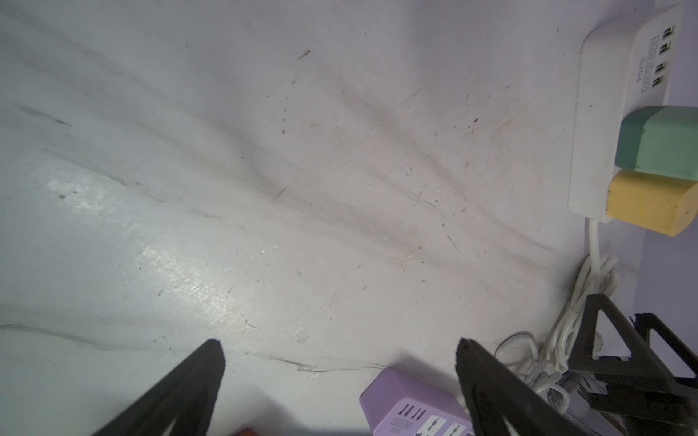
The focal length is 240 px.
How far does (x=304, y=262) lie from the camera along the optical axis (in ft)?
0.56

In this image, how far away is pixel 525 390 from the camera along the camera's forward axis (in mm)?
70

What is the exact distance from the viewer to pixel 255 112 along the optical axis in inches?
5.13

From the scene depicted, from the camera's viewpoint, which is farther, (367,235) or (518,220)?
(518,220)

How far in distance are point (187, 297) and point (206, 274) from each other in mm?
19

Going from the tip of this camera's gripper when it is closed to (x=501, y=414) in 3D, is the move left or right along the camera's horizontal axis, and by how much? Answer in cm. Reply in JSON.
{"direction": "right", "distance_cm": 4.7}

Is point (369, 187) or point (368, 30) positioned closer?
point (368, 30)

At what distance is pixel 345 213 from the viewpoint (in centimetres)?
16.9

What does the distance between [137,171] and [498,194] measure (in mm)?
254

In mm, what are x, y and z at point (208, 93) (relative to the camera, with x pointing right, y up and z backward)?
(-68, 56, -121)

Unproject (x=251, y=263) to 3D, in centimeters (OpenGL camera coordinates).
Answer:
(-6.1, -3.0, -16.0)

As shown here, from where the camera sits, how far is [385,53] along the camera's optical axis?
5.58 inches

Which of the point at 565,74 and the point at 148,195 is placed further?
the point at 565,74

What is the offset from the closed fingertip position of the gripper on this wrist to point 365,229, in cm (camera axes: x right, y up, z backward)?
(1.5, 4.0, -8.4)

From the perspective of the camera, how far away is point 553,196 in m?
0.24

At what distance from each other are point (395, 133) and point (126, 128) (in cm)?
14.4

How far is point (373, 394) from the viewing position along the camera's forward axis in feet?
0.79

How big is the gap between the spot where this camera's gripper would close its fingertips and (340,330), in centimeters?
11.8

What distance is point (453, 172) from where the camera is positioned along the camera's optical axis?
7.39 inches

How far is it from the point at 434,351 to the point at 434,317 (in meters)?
0.05

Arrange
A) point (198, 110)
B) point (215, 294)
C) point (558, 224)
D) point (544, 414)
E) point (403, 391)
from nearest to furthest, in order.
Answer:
1. point (544, 414)
2. point (198, 110)
3. point (215, 294)
4. point (403, 391)
5. point (558, 224)

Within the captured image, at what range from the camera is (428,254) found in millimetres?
209

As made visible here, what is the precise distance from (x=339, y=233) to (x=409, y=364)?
0.576 feet

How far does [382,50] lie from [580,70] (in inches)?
6.95

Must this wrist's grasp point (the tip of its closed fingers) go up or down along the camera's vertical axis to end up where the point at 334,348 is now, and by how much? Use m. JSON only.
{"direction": "down", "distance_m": 0.059}

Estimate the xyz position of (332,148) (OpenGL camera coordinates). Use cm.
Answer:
(-0.8, 3.8, -15.0)

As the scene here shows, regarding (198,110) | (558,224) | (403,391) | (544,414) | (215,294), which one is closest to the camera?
(544,414)
